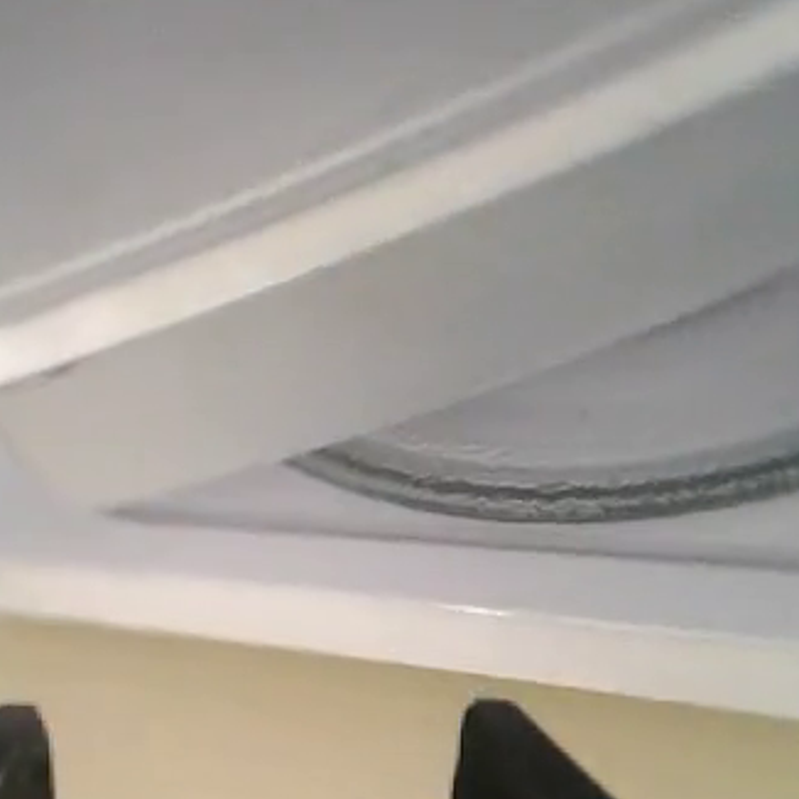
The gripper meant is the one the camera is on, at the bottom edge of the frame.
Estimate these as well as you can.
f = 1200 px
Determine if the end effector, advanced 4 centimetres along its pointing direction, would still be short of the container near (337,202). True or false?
true

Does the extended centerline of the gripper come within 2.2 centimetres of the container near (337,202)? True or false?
false

